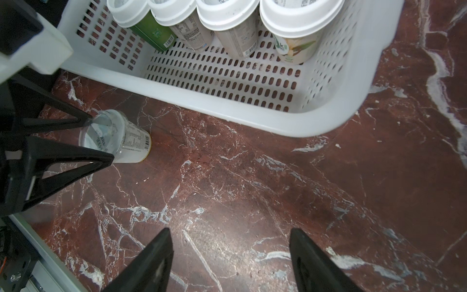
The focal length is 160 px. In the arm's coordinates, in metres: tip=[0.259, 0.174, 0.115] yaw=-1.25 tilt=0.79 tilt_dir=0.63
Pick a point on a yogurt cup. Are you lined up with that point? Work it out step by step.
Yogurt cup: pixel (295, 20)
Going straight down, the gripper lands at: (256, 215)
Gap right in the picture ≈ 0.051 m
Gap up in the picture ≈ 0.154 m
Picture right, in the arm's axes = (cos(yaw), sin(yaw)) = (cos(-1.25), sin(-1.25)) = (0.315, -0.949)
Picture up, in the arm's axes = (-sin(yaw), cos(yaw)) = (0.949, 0.315)
Move = gap right · picture right + gap up · picture up = 0.051 · (0.315, -0.949) + 0.154 · (0.949, 0.315) = (0.162, 0.000) m
New position = tip + move = (0.259, 0.174) + (0.162, 0.000) = (0.421, 0.174) m
Length of the move = √(0.162² + 0.000²) = 0.162 m
Lined up (within 0.02 m)? 0.162 ≥ 0.02, so no
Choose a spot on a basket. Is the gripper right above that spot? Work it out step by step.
Basket: pixel (297, 100)
Going straight down, the gripper lands at: (256, 215)
Gap right in the picture ≈ 0.055 m
Gap up in the picture ≈ 0.124 m
Picture right, in the arm's axes = (cos(yaw), sin(yaw)) = (cos(-1.25), sin(-1.25)) = (0.315, -0.949)
Picture up, in the arm's axes = (-sin(yaw), cos(yaw)) = (0.949, 0.315)
Move = gap right · picture right + gap up · picture up = 0.055 · (0.315, -0.949) + 0.124 · (0.949, 0.315) = (0.135, -0.013) m
New position = tip + move = (0.259, 0.174) + (0.135, -0.013) = (0.394, 0.161) m
Length of the move = √(0.135² + (-0.013)²) = 0.136 m
Lined up (within 0.02 m)? 0.136 ≥ 0.02, so no
